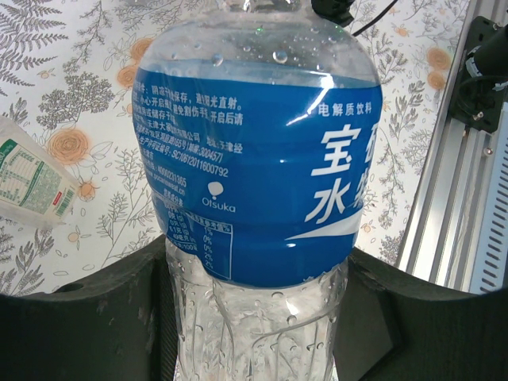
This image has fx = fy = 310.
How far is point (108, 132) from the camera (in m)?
0.338
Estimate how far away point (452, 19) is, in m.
0.483
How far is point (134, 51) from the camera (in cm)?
37.2
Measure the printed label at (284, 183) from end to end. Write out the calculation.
Real size ≈ 5.3 cm
Edge pixels: (147, 173), (362, 189)
Size in the image = sqrt((362 - 147)^2 + (189 - 173)^2) = 216 px
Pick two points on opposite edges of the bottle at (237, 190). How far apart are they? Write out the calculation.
Real size ≈ 5.1 cm
Edge pixels: (153, 190), (363, 190)
Size in the image = 363 - 153 = 210 px
